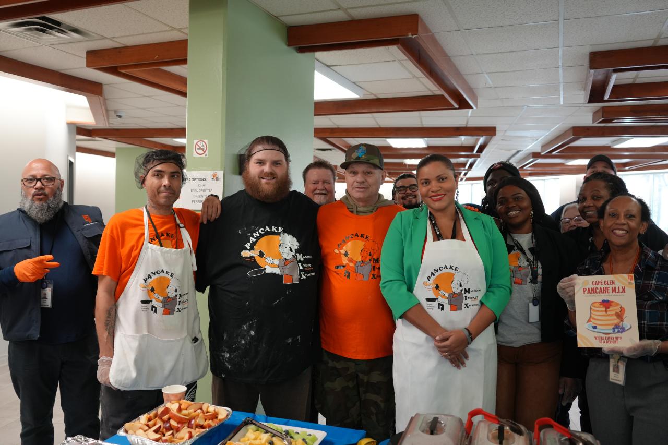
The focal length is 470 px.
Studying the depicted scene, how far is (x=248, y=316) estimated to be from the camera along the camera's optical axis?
2.20 meters

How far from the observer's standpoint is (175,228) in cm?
219

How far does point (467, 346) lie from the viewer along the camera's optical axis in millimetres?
2062

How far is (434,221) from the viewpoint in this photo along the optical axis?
7.24 ft

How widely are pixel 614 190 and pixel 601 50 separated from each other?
7.60 ft

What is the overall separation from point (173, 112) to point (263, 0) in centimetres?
455

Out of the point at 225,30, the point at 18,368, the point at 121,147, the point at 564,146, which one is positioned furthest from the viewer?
the point at 121,147

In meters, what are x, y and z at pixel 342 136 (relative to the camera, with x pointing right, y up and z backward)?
(0.15, 1.54, -8.47)

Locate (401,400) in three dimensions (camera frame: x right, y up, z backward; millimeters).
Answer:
(304, -809, -2135)

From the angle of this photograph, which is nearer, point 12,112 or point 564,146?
point 12,112

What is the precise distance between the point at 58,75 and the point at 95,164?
797 centimetres

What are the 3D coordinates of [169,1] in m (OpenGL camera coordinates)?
(-1.21, 1.63, -3.48)

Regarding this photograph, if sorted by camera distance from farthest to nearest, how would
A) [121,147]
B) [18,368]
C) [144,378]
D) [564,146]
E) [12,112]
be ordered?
[121,147] > [564,146] > [12,112] > [18,368] > [144,378]

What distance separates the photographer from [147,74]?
16.5 ft

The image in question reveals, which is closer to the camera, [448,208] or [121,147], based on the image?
[448,208]

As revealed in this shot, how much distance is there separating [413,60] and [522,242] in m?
2.30

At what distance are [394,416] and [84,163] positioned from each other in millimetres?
12554

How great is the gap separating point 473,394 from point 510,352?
1.19 feet

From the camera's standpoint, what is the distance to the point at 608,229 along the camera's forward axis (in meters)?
2.12

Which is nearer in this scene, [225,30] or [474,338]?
[474,338]

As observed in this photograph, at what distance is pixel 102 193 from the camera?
13.1m

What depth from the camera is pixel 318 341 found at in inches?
93.3

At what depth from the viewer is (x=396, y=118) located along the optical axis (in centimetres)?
756
